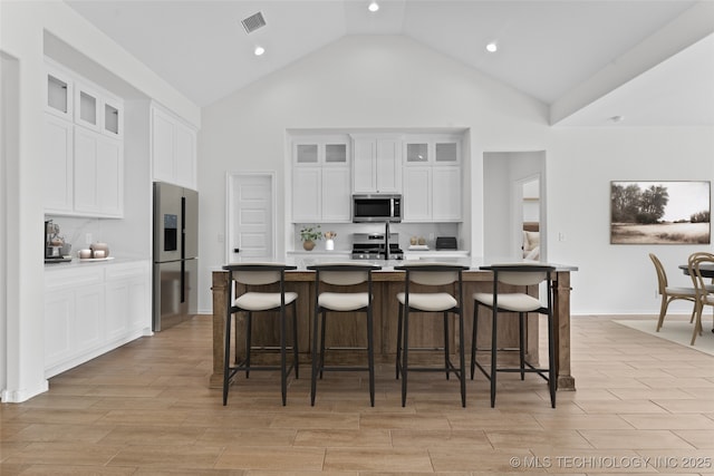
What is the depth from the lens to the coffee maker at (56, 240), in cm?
393.6
